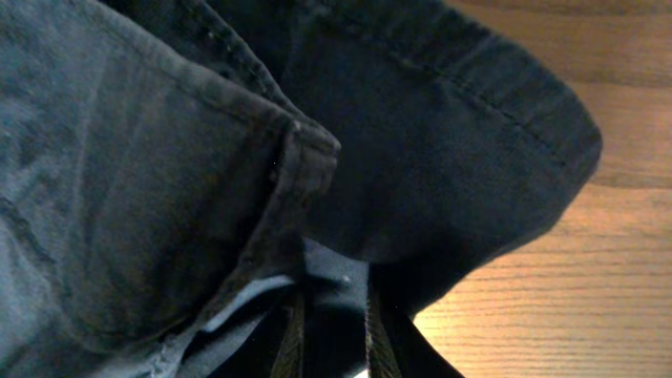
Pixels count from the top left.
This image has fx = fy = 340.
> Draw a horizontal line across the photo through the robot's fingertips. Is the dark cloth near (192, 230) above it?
Yes.
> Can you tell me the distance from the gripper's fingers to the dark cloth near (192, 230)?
I'd put it at 44 mm.
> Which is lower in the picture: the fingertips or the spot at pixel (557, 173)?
In the picture, the fingertips appear lower than the spot at pixel (557, 173).
